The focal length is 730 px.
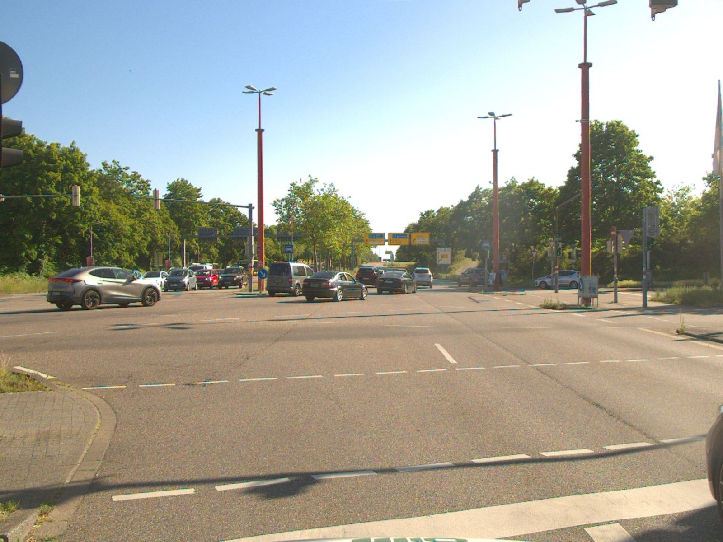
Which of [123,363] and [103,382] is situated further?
[123,363]

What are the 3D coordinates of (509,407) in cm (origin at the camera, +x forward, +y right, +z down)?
(836, 170, 149)

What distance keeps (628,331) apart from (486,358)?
705 centimetres

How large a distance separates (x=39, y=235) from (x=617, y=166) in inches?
2115

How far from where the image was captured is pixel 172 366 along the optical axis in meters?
11.8

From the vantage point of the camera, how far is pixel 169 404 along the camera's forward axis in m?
8.54

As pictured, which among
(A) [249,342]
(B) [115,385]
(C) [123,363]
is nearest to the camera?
(B) [115,385]

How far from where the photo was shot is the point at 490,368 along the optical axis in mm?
11785

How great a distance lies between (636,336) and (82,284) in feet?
65.5

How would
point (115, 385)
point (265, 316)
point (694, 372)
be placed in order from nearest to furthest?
point (115, 385) → point (694, 372) → point (265, 316)

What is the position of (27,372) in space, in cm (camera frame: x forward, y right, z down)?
(1002, -455, 132)

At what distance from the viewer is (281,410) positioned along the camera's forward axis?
8.18m

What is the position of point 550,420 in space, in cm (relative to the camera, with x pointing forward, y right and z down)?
(772, 200, 151)

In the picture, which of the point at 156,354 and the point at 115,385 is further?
the point at 156,354

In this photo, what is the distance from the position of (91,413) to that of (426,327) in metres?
12.1

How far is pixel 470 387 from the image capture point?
32.2 feet

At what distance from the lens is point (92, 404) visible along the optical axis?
8.59 m

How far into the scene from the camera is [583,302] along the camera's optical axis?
30.5 meters

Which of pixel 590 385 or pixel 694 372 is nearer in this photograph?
pixel 590 385

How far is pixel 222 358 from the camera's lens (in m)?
12.7

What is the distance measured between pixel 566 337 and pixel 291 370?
7968 millimetres

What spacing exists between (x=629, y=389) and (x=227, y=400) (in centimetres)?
527

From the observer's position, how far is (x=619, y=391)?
9501 mm
